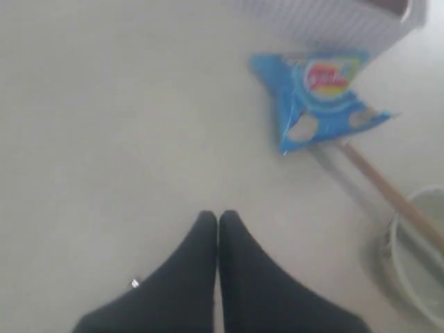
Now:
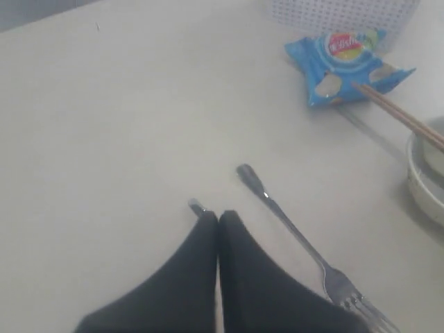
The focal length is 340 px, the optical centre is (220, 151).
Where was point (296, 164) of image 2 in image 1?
[261, 225]
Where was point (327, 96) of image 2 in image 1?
[300, 141]
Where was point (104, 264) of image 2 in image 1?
out of view
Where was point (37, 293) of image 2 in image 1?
out of view
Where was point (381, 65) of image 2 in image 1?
[363, 109]
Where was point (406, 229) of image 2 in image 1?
[372, 305]
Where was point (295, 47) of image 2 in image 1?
[266, 63]
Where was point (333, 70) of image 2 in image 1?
[310, 109]
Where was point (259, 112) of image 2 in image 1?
[217, 149]
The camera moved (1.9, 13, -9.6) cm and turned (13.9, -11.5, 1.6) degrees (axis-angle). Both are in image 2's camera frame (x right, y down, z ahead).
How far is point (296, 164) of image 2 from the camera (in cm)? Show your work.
Same point in image 1: (261, 225)
Lens distortion: small
With the camera's turn undone = (261, 225) rotated by (-13.9, 11.5, -1.6) degrees = (344, 322)
Disparity in y = 322 - 164 = 158 px
Pixels from centre = 322 - 151 = 171 px
Depth = (focal length * move down - pixels from centre * move ahead) / disparity = (340 * 13 - 171 * (-9.6)) / 158 = (4420 - (-1641.6)) / 158 = 6061.6 / 158 = 38.4 cm
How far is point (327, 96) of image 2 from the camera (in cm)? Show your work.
Same point in image 1: (300, 141)
Lens distortion: small
With the camera's turn undone = (300, 141) rotated by (-13.9, 11.5, -1.6) degrees = (381, 224)
Disparity in y = 224 - 96 = 128 px
Pixels from centre = 224 - 151 = 73 px
Depth = (focal length * move down - pixels from centre * move ahead) / disparity = (340 * 13 - 73 * (-9.6)) / 128 = (4420 - (-700.8)) / 128 = 5120.8 / 128 = 40.0 cm
